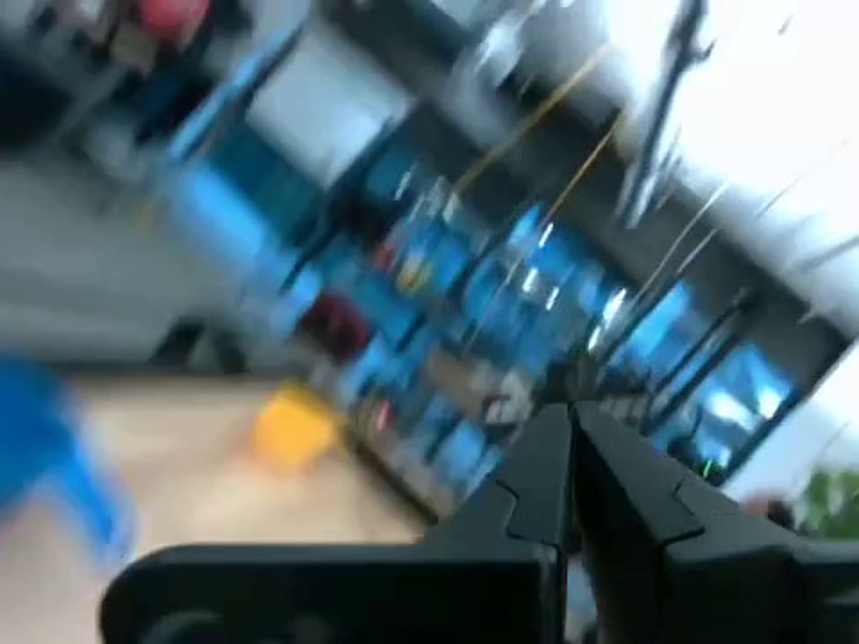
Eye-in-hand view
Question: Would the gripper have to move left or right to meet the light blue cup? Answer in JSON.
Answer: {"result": "left"}

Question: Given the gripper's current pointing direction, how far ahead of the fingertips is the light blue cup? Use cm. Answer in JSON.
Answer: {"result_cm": 19.1}

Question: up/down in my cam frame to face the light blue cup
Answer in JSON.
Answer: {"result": "down"}

